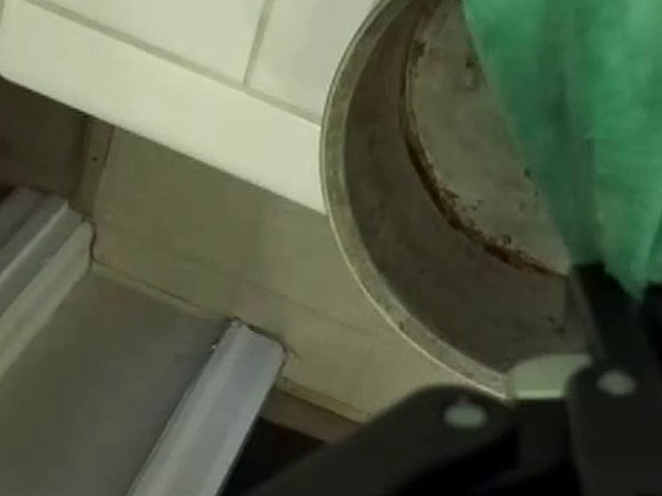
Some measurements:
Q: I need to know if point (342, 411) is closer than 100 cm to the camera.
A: no
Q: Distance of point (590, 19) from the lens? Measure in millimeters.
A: 149 mm
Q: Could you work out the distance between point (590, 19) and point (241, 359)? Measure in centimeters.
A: 138.1 cm
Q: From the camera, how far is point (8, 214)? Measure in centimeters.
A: 148.4 cm
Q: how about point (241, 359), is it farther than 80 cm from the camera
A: yes
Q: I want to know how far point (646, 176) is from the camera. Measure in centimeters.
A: 14.6 cm
